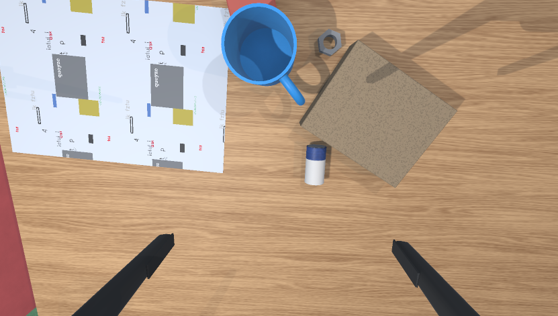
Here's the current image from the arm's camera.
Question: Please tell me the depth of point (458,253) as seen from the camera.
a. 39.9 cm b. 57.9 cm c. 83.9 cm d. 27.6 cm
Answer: a

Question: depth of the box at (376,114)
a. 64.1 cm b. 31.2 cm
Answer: b

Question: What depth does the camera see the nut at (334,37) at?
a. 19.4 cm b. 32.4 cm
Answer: b

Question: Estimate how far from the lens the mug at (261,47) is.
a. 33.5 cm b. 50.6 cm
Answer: a

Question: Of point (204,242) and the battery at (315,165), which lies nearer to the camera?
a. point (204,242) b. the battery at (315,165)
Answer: b

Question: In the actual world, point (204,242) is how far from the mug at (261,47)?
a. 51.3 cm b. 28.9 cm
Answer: b

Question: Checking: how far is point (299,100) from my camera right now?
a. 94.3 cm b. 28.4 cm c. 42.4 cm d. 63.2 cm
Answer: b

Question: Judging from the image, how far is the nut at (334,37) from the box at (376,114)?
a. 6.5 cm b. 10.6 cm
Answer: b

